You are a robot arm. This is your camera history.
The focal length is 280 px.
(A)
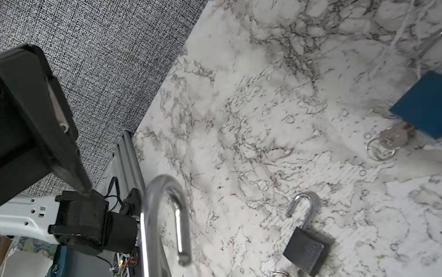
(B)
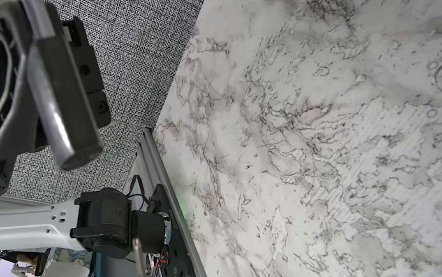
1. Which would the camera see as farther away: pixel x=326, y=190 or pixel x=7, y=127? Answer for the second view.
pixel x=326, y=190
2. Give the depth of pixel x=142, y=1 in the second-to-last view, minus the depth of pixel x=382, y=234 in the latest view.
39.7cm
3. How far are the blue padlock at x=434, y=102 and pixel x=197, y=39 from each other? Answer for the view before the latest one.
42.6cm
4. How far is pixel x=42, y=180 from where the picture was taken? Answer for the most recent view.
64.4cm
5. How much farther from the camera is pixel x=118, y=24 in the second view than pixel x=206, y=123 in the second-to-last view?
13.4cm
